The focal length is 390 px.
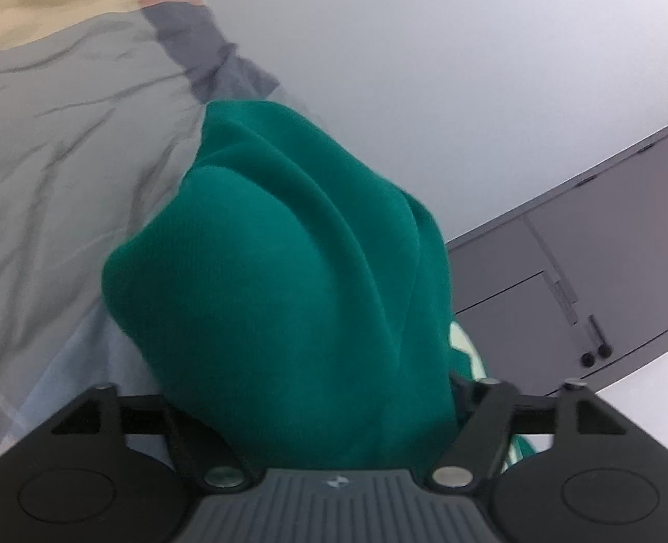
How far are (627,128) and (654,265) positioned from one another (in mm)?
773

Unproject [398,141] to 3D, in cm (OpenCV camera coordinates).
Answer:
(25.5, -52.1, 148.2)

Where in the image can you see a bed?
[31,155]

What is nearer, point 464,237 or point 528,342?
point 528,342

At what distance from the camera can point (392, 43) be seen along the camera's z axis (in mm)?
1217

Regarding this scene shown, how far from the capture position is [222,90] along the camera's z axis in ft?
0.99

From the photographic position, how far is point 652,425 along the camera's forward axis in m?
0.78

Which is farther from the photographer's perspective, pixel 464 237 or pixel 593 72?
pixel 464 237

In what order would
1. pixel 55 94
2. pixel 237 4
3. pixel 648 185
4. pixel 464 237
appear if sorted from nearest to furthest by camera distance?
pixel 55 94
pixel 237 4
pixel 648 185
pixel 464 237

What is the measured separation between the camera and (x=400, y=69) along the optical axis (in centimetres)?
128.6

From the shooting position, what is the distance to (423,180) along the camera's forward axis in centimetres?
160.5

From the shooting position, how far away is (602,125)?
1378 mm

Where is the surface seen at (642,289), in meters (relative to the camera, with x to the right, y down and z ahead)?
(1.107, 0.061, 1.056)

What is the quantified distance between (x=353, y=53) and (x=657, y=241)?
1373 millimetres

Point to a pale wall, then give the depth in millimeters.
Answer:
(444, 51), 1232 millimeters

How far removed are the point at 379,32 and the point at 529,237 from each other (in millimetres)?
1067

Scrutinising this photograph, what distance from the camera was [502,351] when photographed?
131.6 cm

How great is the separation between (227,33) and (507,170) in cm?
129.4

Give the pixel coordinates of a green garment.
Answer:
(284, 279)

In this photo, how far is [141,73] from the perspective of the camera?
21.4 cm
